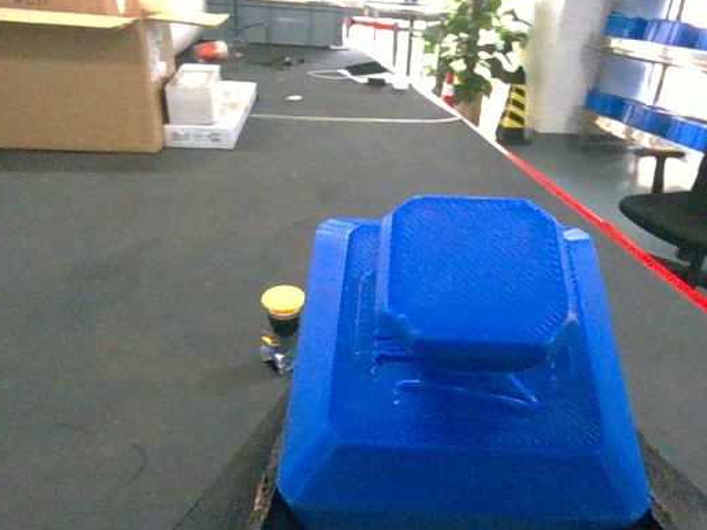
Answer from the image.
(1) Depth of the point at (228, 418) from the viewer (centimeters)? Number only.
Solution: 47.8
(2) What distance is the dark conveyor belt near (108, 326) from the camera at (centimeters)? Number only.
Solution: 60.1
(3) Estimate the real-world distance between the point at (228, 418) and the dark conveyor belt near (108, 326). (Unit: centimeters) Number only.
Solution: 20.5
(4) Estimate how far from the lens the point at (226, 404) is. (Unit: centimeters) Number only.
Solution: 49.2
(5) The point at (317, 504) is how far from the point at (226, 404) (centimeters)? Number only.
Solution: 44.8
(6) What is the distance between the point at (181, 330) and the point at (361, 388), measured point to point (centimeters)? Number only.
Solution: 56.2
